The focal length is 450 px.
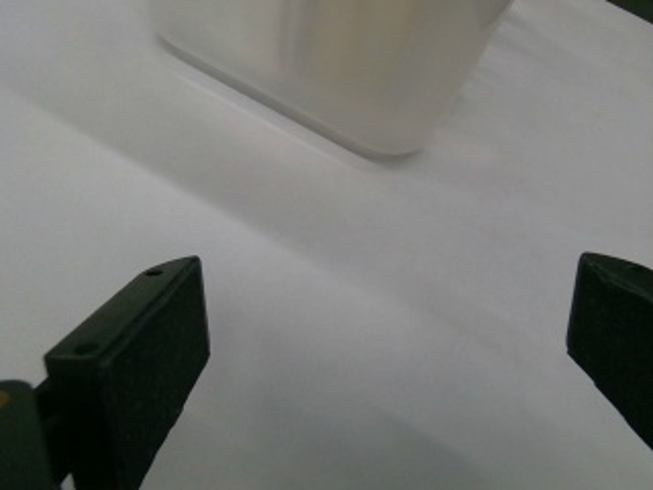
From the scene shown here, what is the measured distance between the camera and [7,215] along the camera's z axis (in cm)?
13.7

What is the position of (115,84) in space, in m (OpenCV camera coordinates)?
(-0.082, -0.062, 0.176)

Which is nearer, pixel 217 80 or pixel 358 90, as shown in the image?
pixel 358 90

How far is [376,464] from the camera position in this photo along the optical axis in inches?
4.70

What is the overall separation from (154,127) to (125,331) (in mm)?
121

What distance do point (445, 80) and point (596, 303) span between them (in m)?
0.09

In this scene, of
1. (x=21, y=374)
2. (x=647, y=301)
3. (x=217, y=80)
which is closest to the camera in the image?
(x=647, y=301)

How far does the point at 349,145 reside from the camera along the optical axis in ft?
0.60

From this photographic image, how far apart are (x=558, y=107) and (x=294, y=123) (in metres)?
0.16

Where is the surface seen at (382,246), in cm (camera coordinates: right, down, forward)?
(2.1, 0.0, 16.1)

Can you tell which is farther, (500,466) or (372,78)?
(372,78)

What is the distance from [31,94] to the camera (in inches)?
6.48

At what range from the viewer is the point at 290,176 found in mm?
170

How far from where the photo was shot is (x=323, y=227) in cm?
16.0

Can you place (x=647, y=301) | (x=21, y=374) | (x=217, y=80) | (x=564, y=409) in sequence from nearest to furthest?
(x=647, y=301)
(x=21, y=374)
(x=564, y=409)
(x=217, y=80)

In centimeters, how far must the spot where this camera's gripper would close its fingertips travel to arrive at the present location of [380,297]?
3.9

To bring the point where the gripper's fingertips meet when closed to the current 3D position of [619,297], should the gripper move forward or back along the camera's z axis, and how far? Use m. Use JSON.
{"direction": "back", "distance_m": 0.034}

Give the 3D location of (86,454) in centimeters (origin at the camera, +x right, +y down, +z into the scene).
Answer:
(-3.3, 2.9, 6.3)

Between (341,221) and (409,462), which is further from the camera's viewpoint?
(341,221)

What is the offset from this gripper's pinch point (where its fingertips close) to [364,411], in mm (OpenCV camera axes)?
(-4, 41, 15)

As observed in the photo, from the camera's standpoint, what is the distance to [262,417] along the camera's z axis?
12.0 centimetres

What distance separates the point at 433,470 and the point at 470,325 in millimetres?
49

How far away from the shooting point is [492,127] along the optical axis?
0.22 metres

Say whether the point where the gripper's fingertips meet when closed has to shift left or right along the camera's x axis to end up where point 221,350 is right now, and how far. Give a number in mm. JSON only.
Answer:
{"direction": "left", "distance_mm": 45}

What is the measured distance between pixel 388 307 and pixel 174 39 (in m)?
0.14

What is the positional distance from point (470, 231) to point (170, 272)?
0.12 metres

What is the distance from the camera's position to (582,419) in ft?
0.46
